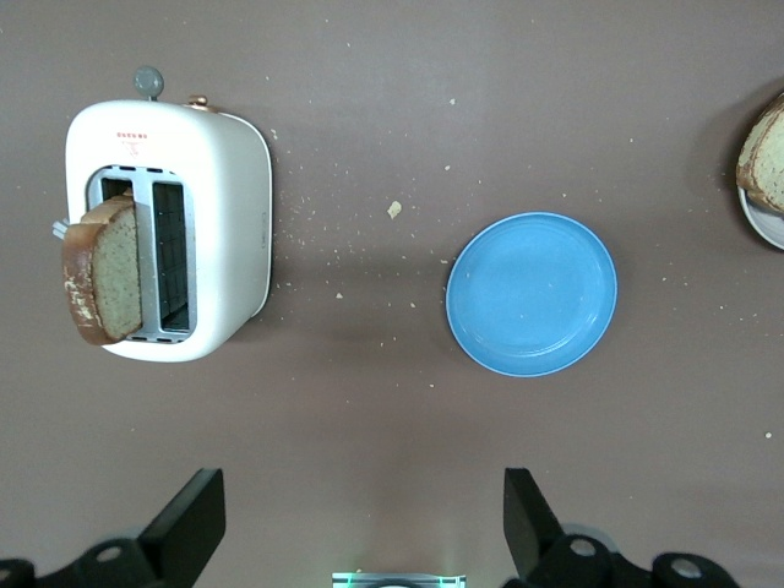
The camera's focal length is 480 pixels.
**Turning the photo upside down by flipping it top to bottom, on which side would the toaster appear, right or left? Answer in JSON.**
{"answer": "left"}

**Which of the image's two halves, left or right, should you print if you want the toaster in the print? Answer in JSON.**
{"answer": "left"}

